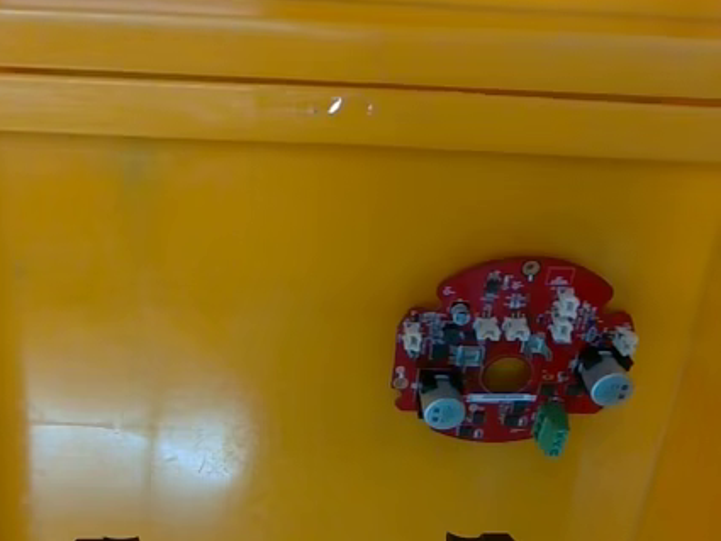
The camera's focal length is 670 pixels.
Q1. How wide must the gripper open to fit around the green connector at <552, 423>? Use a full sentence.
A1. To grasp the green connector at <552, 423>, the gripper must open about 0.6 in.

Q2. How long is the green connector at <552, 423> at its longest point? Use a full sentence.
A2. The real-world length of the green connector at <552, 423> comes to approximately 0.8 in.

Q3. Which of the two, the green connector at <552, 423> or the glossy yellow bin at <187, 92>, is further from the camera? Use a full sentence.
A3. Depth comparison of the green connector at <552, 423> and the glossy yellow bin at <187, 92>: the farther is the green connector.

